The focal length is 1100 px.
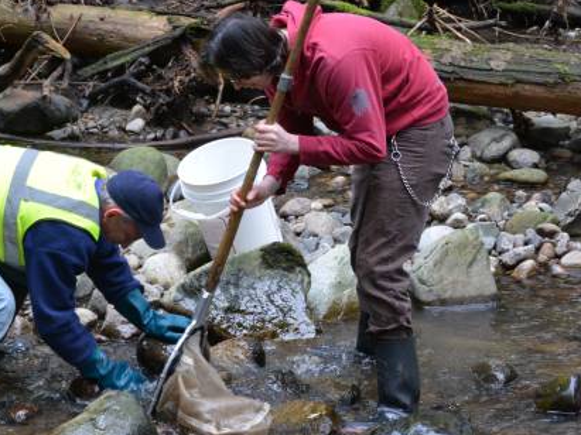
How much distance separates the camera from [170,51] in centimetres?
838

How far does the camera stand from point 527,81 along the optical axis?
23.5 ft

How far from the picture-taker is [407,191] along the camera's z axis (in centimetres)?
404

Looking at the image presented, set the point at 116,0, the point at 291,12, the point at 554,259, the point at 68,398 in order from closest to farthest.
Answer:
the point at 291,12
the point at 68,398
the point at 554,259
the point at 116,0

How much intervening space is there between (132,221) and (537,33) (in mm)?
7287

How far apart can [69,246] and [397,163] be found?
122 cm

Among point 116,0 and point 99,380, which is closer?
point 99,380

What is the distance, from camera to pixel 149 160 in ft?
22.8

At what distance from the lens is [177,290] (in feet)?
17.4

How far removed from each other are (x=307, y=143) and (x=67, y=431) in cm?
136

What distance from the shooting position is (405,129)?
4026 mm

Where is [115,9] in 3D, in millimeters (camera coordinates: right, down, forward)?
(-1384, -1648, 8655)

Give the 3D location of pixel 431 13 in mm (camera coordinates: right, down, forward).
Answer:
(1049, -1521, 8316)

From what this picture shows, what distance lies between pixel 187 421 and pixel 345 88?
144cm

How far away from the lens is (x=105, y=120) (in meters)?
8.41

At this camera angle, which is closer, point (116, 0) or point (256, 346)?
point (256, 346)

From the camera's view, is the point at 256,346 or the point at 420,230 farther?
the point at 256,346

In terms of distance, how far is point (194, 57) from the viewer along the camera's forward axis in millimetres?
8044

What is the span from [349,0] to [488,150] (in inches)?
99.5

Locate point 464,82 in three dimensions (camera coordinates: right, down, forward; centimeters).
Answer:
(114, -89, 737)

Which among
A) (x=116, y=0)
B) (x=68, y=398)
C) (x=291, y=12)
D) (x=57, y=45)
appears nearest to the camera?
(x=291, y=12)

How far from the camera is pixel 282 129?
382 centimetres

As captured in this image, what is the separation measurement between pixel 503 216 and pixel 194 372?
2940mm
